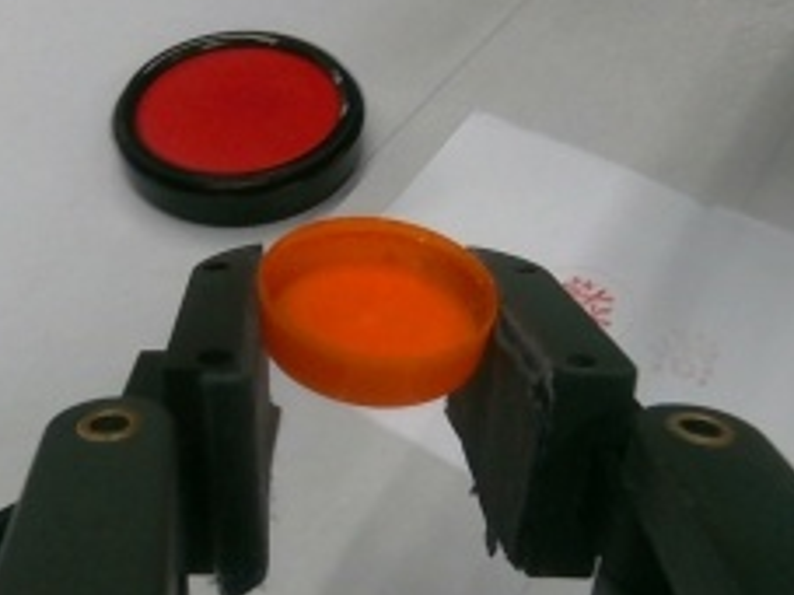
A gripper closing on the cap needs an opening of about 2.3 cm.
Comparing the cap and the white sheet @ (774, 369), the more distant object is the white sheet.
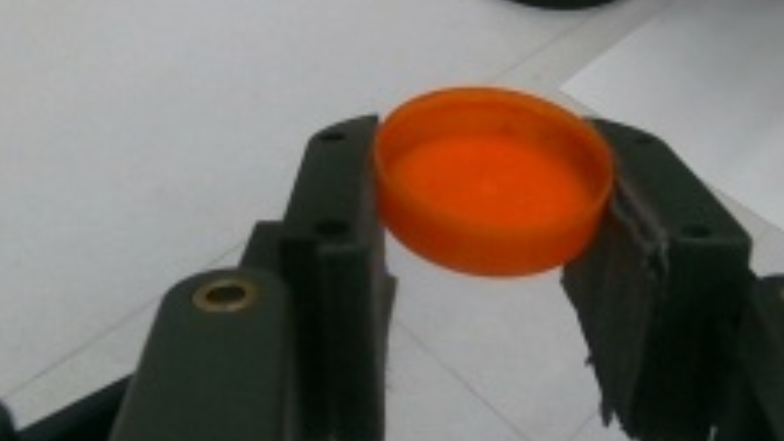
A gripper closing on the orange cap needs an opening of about 3.2 cm.
